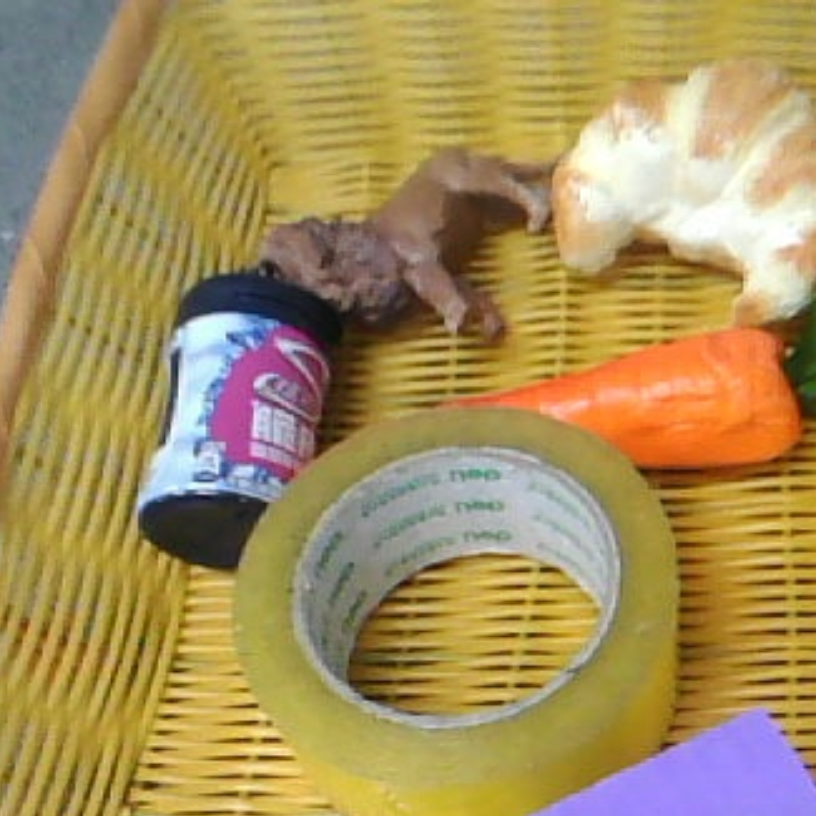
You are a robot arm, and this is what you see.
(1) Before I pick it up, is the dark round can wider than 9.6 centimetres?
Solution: no
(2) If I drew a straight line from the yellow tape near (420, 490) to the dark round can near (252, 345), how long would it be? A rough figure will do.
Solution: 7 centimetres
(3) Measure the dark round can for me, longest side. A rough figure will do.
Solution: 8 centimetres
